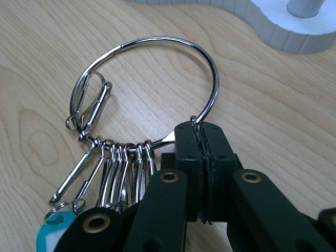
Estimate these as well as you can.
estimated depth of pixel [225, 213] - 78 mm
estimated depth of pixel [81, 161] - 119 mm
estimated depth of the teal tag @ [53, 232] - 98 mm
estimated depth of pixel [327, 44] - 141 mm
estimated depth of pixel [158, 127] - 127 mm
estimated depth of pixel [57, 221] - 101 mm
